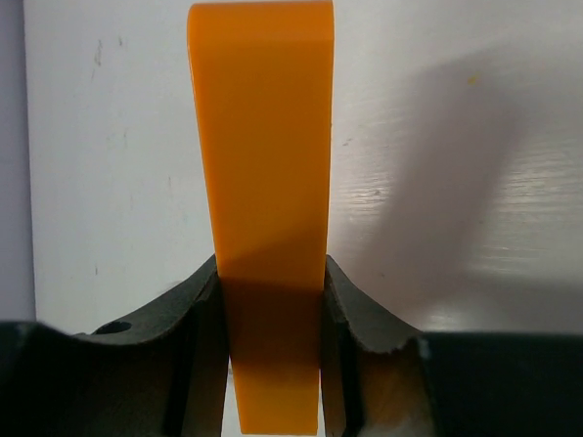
(1) Which is nearer in depth, the point at <209, 235> or the point at <164, 318>?
Solution: point at <164, 318>
(2) Order the point at <556, 24> and the flat orange block at <264, 144> by distance to the camera: which is closest?
Solution: flat orange block at <264, 144>
(3) From where the camera sits, does the point at <309, 77> lie nearer than the point at <65, 270>?
Solution: Yes
(4) The flat orange block at <264, 144> from the point at <209, 235>, distance? Give it in cm. Number only.
Solution: 18.5
